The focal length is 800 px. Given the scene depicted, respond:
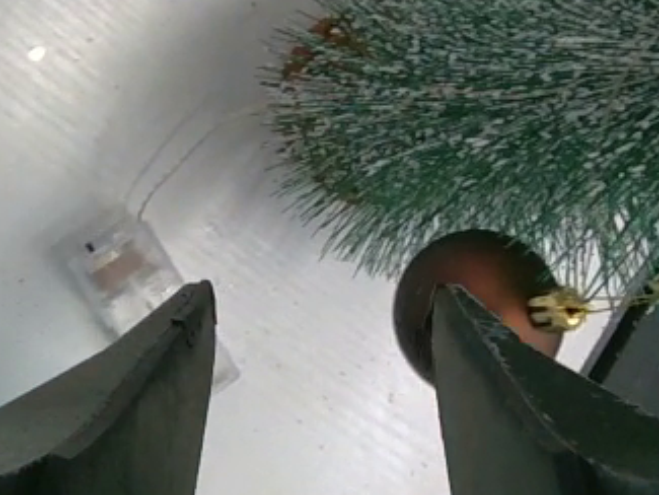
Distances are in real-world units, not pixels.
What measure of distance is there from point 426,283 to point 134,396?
13.2 centimetres

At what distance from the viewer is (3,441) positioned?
0.08 meters

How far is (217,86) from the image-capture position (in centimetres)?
32.4

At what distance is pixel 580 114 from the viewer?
18.5 cm

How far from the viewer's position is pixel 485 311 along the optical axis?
12.7 centimetres

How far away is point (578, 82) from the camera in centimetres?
18.2

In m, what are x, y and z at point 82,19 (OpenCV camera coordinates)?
(-0.093, -0.086, 0.295)

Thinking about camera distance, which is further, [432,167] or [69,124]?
[69,124]

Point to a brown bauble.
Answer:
(477, 278)

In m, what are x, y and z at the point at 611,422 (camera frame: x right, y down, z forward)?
(0.029, 0.018, 0.084)

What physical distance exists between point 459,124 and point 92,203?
15.6cm

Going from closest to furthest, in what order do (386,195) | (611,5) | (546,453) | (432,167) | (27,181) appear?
(546,453), (611,5), (432,167), (386,195), (27,181)

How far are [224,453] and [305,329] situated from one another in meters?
0.06

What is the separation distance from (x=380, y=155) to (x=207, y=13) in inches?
4.22

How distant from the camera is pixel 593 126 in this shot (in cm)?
18.4

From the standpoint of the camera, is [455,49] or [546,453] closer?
[546,453]

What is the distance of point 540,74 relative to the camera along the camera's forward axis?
0.624ft

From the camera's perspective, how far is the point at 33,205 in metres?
0.30
